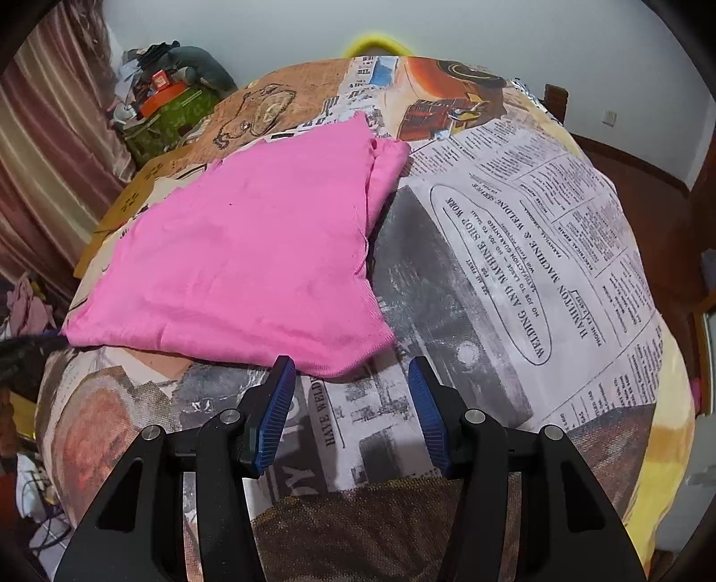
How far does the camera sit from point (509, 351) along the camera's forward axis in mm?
128

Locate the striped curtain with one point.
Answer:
[49,148]

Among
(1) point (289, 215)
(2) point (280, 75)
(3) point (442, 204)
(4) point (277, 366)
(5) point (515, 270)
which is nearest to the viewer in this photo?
(4) point (277, 366)

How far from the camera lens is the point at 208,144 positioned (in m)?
0.510

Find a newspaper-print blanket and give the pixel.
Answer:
[515, 251]

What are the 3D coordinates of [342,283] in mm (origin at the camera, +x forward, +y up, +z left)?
(159, 8, 4)

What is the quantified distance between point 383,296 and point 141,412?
16.9 cm

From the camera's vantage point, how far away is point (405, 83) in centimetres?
42.0

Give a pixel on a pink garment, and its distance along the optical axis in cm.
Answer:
(251, 251), 18.6 cm

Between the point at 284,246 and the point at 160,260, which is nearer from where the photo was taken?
the point at 284,246

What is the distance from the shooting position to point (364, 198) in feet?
0.590

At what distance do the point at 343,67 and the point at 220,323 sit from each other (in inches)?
26.09

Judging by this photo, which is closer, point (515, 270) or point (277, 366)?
point (277, 366)

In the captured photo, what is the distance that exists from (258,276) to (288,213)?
5.4 centimetres

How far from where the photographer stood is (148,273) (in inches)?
7.84

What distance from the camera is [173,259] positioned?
199 millimetres

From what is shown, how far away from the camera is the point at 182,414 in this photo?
127 mm

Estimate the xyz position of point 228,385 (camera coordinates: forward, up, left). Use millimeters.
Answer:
(144, -51, 70)

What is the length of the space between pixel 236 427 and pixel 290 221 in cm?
15.0

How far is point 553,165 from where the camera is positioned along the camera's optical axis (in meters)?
0.156
